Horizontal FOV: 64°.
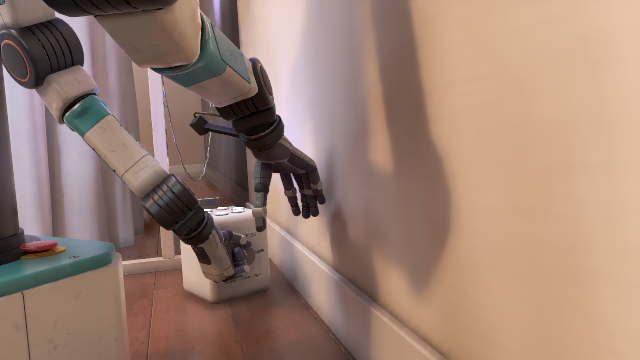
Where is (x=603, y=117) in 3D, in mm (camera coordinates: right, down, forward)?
(167, -37, 304)

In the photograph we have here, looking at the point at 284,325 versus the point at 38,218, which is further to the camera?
the point at 38,218

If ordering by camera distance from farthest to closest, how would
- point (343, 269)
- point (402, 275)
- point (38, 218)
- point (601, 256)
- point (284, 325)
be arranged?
point (38, 218) → point (284, 325) → point (343, 269) → point (402, 275) → point (601, 256)

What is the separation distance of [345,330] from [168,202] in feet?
1.108

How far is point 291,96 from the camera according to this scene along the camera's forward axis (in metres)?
1.053

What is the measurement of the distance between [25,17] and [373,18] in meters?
0.540

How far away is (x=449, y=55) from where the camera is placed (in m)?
0.463

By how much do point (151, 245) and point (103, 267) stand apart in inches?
45.62

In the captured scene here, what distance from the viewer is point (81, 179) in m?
1.363

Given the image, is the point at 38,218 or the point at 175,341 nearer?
the point at 175,341

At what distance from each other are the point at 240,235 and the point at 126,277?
0.425 meters

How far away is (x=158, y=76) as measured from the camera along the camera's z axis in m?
1.244

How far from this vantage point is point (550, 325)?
0.361 metres

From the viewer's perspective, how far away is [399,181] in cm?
58.3

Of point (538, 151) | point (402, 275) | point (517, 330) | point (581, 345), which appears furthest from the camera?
point (402, 275)

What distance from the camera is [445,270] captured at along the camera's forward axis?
1.633 feet

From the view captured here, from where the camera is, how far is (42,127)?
48.93 inches

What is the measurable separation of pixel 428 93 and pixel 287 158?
29.8cm

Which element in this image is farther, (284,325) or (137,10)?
(284,325)

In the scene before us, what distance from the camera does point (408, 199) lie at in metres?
0.564

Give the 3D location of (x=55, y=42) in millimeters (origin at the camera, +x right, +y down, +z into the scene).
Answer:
(-414, -215, 809)

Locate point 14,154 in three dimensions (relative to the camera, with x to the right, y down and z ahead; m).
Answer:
(-0.699, -0.058, 1.182)

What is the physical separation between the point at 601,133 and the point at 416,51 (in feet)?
0.815
